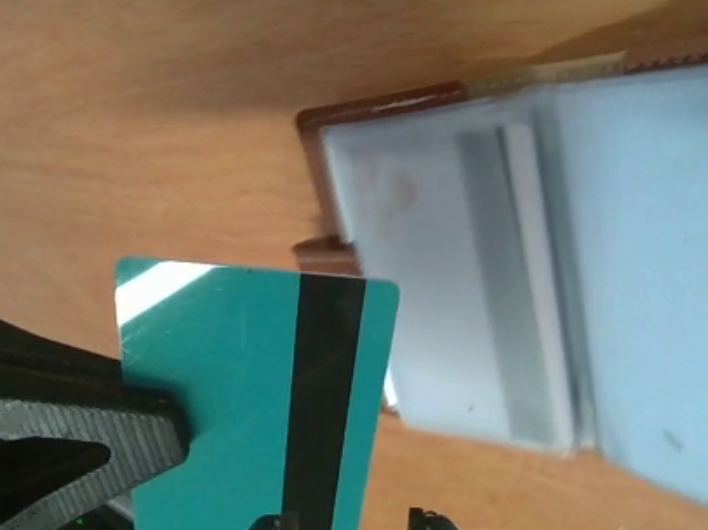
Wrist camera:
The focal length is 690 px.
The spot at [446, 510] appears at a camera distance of 24.1 centimeters.
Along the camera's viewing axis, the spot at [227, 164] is 25.0 centimeters out.
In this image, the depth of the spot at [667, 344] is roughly 14.5 centimeters.
